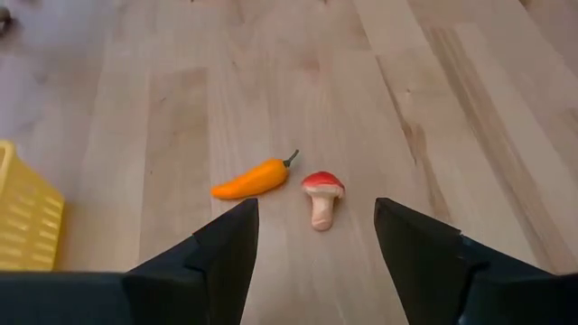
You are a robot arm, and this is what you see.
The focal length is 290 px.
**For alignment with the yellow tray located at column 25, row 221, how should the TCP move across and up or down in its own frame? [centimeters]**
left 15 cm and down 3 cm

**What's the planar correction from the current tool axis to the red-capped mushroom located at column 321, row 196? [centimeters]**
right 1 cm and down 2 cm

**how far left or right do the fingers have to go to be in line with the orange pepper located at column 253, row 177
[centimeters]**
left 3 cm

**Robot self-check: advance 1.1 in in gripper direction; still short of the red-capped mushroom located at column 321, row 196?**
yes

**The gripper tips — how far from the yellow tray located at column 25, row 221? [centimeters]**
16 cm

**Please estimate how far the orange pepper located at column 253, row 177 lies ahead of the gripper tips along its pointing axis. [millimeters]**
78 mm

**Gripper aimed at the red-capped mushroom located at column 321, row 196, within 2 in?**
yes

